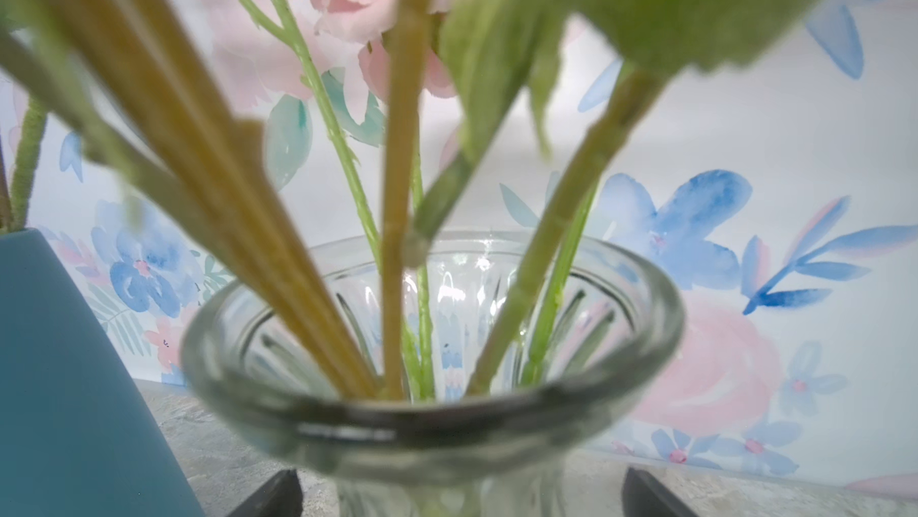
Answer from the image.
[request] Identify whether the blue vase is left or right of the gripper in the image.
[reply] left
[request] fingertips to the blue vase, forward component along the tool axis only in inches?
[reply] 2.0 inches
[request] Point the gripper at the blue vase: going by the camera picture, up or down?
[reply] down
